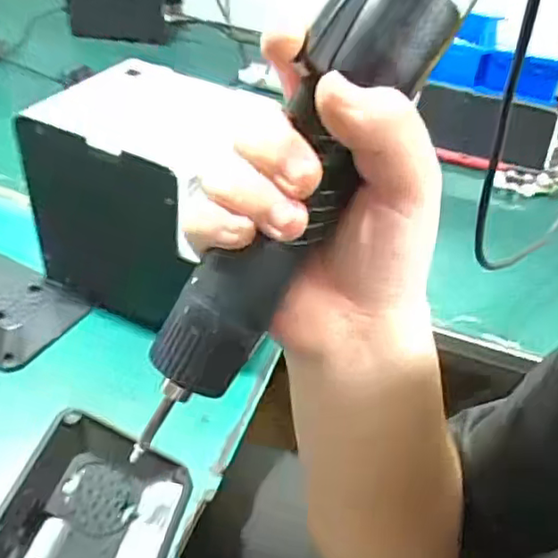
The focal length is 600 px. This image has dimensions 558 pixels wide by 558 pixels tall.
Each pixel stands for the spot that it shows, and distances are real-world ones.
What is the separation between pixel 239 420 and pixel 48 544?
134 mm

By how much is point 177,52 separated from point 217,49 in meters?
0.07

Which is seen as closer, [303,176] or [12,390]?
[303,176]

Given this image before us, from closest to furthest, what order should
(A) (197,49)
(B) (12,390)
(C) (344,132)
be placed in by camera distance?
(C) (344,132), (B) (12,390), (A) (197,49)

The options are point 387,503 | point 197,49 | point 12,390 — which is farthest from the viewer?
point 197,49

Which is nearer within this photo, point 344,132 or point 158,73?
point 344,132

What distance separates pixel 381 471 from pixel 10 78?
2.448 feet

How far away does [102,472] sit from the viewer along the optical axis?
344mm

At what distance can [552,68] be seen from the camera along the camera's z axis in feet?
2.35

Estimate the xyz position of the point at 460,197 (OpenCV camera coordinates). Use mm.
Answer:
(203, -90, 674)

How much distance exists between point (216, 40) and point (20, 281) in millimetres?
596

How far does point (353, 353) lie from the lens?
233 millimetres

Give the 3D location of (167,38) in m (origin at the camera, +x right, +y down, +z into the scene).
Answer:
(-0.177, -0.378, 0.965)

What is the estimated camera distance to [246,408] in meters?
0.39

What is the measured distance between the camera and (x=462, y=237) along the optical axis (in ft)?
2.23

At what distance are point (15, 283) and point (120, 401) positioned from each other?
0.419 feet

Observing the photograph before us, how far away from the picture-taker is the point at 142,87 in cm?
45.5

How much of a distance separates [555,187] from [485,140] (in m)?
0.12

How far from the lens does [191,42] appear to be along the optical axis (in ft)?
3.11

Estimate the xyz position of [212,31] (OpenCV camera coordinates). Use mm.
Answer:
(-100, -372, 921)

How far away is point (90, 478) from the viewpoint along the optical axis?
1.118 ft

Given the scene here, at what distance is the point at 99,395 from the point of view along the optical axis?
47.1 centimetres
